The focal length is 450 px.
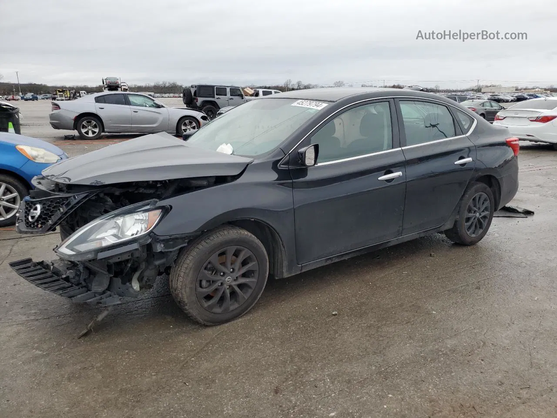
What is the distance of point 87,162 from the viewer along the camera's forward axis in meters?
3.49

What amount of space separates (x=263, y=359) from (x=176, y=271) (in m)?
0.84

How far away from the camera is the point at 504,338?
3.24 meters

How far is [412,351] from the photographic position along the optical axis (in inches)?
121

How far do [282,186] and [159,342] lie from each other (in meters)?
1.43

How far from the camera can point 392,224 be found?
4086 mm

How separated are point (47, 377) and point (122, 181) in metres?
1.29

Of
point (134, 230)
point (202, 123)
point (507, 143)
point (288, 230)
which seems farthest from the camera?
point (202, 123)

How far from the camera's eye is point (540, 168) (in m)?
10.2

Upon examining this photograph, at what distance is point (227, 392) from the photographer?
2652mm

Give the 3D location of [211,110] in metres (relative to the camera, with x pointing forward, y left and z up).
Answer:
(24.03, 3.55, 5.22)

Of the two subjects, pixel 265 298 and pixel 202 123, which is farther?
pixel 202 123

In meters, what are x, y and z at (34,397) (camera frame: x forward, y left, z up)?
(2.59, 1.40, -1.08)

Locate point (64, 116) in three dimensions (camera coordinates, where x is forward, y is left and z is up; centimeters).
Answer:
(1417, 672, 288)

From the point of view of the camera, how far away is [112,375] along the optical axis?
2791 millimetres

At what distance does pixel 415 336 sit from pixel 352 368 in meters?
0.63

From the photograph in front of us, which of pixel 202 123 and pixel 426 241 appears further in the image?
pixel 202 123

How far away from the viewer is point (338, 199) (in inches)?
145

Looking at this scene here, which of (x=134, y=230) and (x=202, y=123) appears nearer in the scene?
(x=134, y=230)

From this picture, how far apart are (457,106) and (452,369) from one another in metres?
2.92

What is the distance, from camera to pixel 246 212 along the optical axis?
3250 millimetres

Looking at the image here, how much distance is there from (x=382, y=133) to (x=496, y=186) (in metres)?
1.79

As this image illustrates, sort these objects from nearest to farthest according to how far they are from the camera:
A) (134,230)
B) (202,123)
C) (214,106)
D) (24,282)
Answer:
(134,230)
(24,282)
(202,123)
(214,106)
